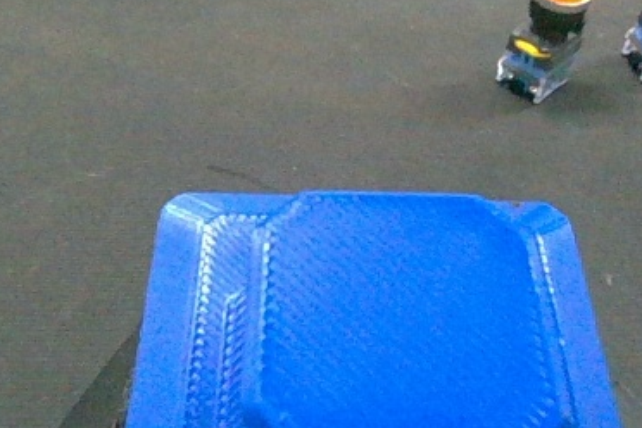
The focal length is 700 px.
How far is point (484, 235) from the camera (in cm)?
7.1
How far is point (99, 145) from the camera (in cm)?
38.6
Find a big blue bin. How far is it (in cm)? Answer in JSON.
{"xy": [373, 392], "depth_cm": 6.0}
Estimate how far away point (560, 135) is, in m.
0.39
